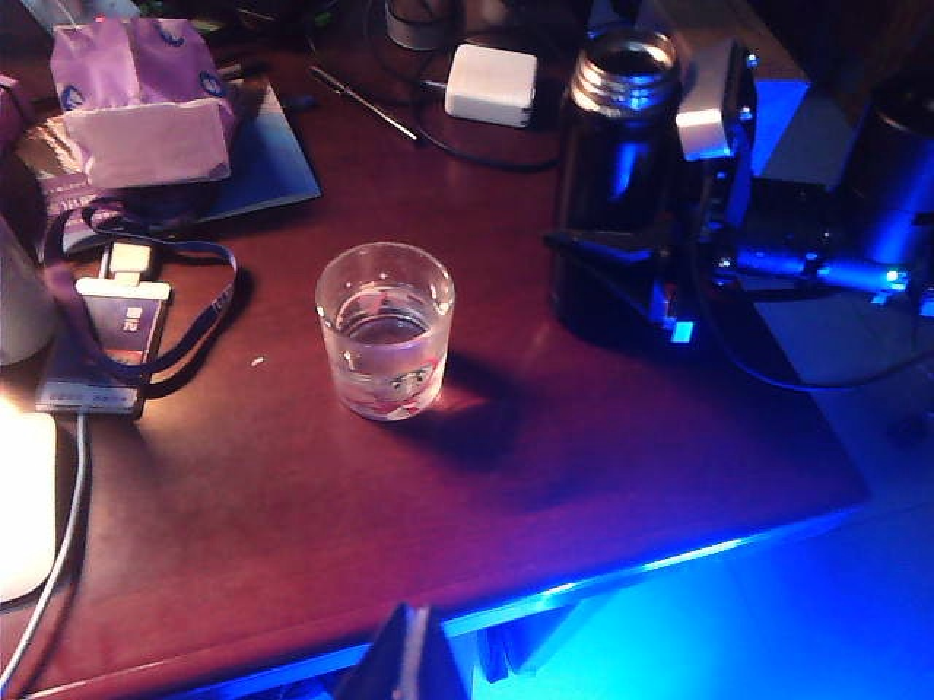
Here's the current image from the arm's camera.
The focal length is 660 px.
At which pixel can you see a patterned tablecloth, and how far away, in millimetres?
I can't spot any patterned tablecloth.
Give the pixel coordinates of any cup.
(387, 330)
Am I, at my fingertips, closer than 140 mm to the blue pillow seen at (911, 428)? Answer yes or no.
This photo doesn't show any blue pillow.
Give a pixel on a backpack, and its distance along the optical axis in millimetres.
I don't see a backpack.
